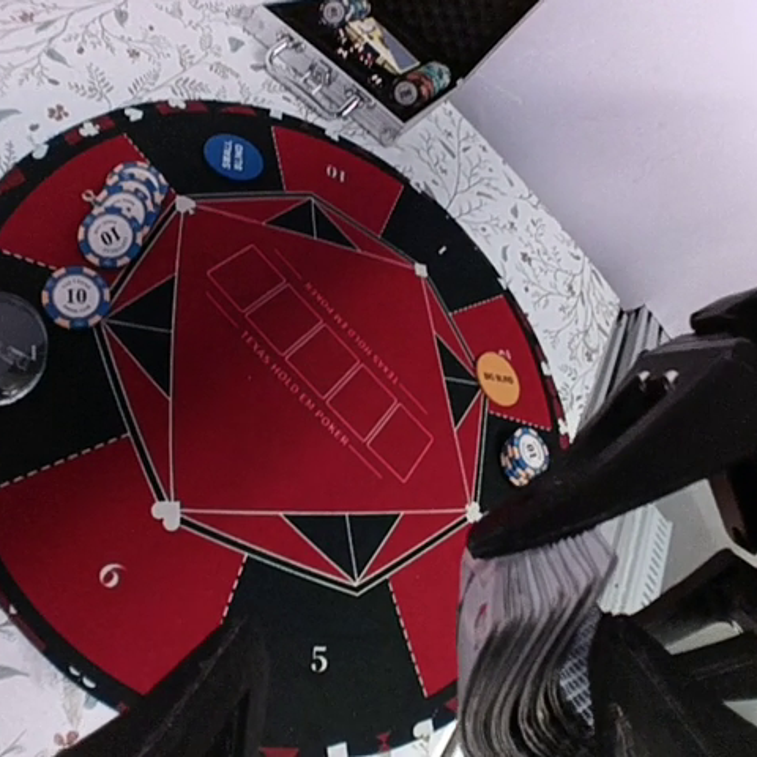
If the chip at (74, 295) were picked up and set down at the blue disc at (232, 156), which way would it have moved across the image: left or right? right
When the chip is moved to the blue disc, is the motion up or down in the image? up
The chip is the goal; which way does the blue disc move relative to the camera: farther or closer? closer
